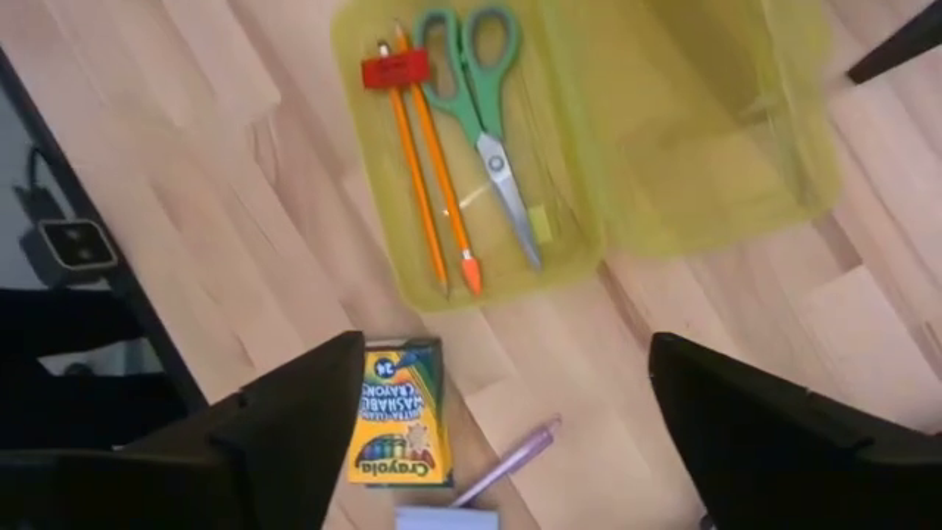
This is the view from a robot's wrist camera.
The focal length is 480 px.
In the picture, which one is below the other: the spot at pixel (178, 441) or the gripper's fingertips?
The spot at pixel (178, 441) appears below the gripper's fingertips in the picture.

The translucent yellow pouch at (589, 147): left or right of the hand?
Right, as far as I can tell.

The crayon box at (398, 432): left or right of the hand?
Left, as far as I can tell.

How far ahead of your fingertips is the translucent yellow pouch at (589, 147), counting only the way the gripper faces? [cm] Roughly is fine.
Roughly 23cm.

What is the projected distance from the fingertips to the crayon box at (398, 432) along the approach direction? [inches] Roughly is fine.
Something like 7in.

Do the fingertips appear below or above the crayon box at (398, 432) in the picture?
The fingertips appear above the crayon box at (398, 432) in the picture.

